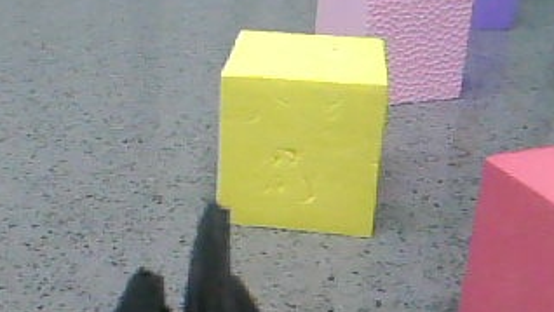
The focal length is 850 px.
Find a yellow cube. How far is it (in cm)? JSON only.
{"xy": [304, 96], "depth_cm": 30.5}
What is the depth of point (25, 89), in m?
0.472
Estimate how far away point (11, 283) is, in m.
0.292
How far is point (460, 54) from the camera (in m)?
0.455
